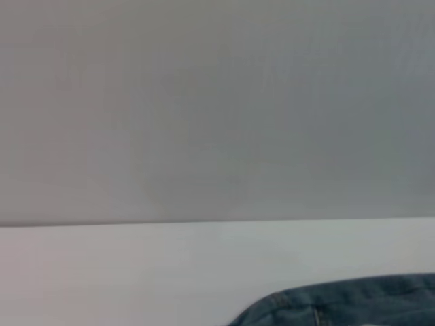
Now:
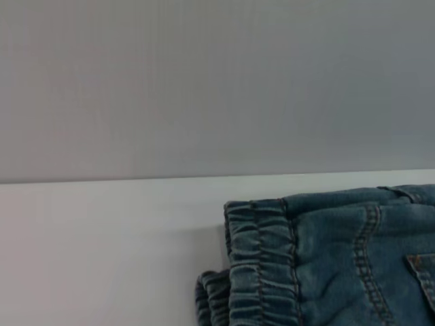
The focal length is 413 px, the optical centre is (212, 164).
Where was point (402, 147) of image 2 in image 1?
[389, 194]
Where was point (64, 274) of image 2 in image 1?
[117, 295]
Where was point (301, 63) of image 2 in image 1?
[302, 131]
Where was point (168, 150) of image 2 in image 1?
[196, 195]
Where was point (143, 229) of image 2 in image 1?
[176, 260]
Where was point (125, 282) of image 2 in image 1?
[164, 303]
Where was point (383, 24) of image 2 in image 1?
[366, 103]
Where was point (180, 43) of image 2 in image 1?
[209, 118]
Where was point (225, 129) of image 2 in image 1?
[243, 179]
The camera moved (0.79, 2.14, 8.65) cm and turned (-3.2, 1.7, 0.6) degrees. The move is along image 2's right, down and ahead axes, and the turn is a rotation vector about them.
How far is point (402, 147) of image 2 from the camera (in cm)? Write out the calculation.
Match in image 1: (389, 194)
Lens distortion: small
Corrected for the turn = (389, 194) rotated by (3.2, -1.7, -0.6) degrees = (374, 169)
Parallax in x = 374 − 402 = -28 px
Pixels from centre = 374 − 212 = 162 px
Depth = (focal length × move right − pixels from centre × move ahead) / parallax = (413 × 0.79 − 162 × 8.65) / (-28) = (326.27 − 1401.3) / (-28) = -1075.03 / (-28) = 38.4 cm
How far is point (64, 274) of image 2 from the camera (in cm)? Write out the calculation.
Match in image 1: (117, 295)
Lens distortion: small
Corrected for the turn = (117, 295) rotated by (3.2, -1.7, -0.6) degrees = (107, 272)
Parallax in x = 107 − 64 = 43 px
Pixels from centre = 107 − 212 = -105 px
Depth = (focal length × move right − pixels from centre × move ahead) / parallax = (413 × 0.79 − (-105) × 8.65) / 43 = (326.27 − (-908.25)) / 43 = 1234.52 / 43 = 28.7 cm
